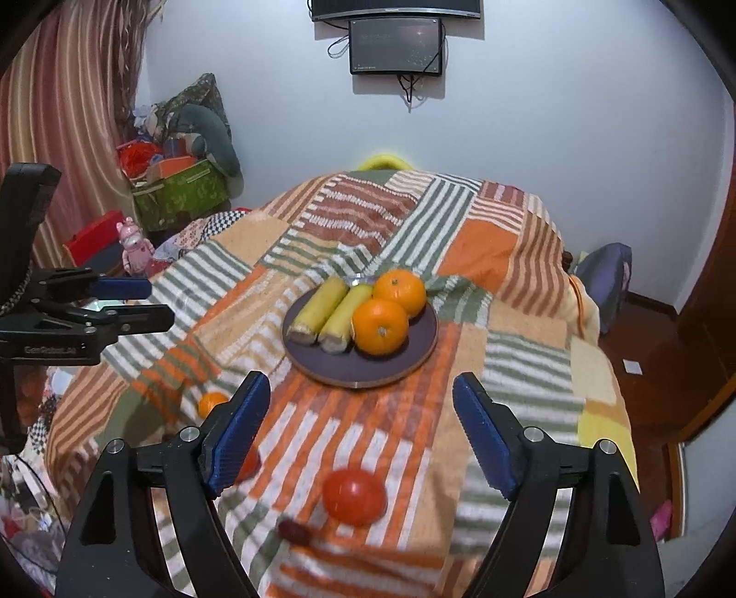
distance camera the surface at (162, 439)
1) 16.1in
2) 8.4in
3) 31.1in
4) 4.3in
2
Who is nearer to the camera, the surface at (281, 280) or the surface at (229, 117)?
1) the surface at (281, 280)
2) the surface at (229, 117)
1
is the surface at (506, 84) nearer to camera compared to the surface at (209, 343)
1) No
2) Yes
1
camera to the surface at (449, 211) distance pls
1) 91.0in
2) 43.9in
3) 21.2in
3
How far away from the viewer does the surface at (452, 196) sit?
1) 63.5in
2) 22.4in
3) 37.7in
2
